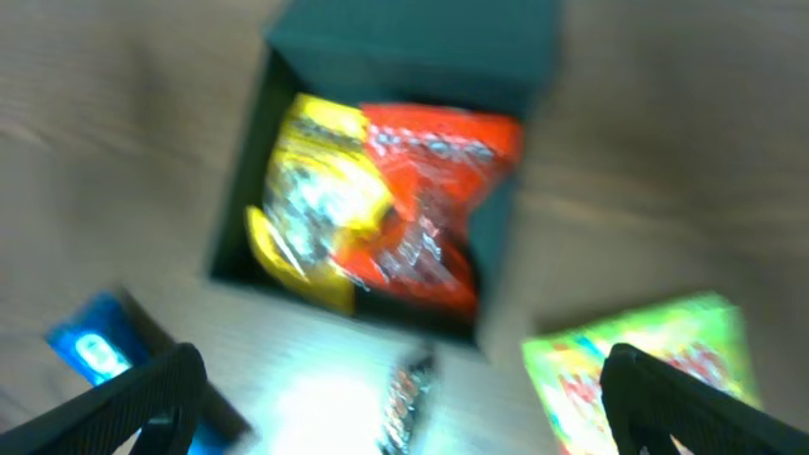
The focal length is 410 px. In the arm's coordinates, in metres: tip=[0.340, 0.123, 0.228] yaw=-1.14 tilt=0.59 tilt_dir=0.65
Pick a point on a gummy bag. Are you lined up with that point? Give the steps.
Gummy bag: at (326, 196)
Spot straight below the gripper: (444, 314)
Gap right in the picture ≈ -0.087 m
Gap up in the picture ≈ 0.088 m
Picture right, in the arm's axes = (cos(yaw), sin(yaw)) = (cos(-1.14), sin(-1.14)) = (0.418, -0.909)
Picture up, in the arm's axes = (-sin(yaw), cos(yaw)) = (0.909, 0.418)
Move = gap right * picture right + gap up * picture up = -0.087 * (0.418, -0.909) + 0.088 * (0.909, 0.418) = (0.044, 0.116) m
Goal = tip + move = (0.340, 0.123) + (0.044, 0.116) = (0.384, 0.239) m
Length of the move = sqrt(0.044^2 + 0.116^2) = 0.124 m
Lined up (within 0.02 m)? 0.124 >= 0.02, so no
